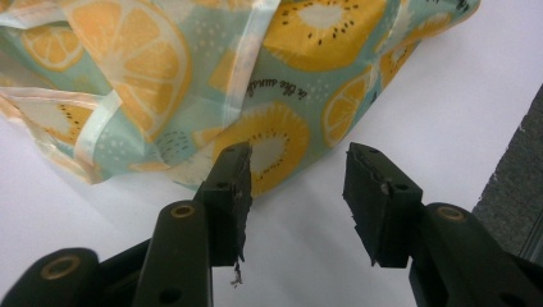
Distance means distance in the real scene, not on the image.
Question: Can you measure the spot at pixel (x=501, y=117) to the spot at pixel (x=136, y=218)?
Answer: The distance is about 0.233 m.

Question: Which is the closer of the two, the spot at pixel (x=150, y=179) or the spot at pixel (x=501, y=117)?
Answer: That's the spot at pixel (x=150, y=179).

Question: Tell which is farther away: the spot at pixel (x=414, y=227) or the spot at pixel (x=450, y=143).
Answer: The spot at pixel (x=450, y=143) is more distant.

Question: Less than 0.11 m from the camera: is that where the spot at pixel (x=474, y=124) is?
Answer: no

Question: How far does the camera sit from the spot at pixel (x=331, y=164)?
Answer: Estimated at 0.159 m.

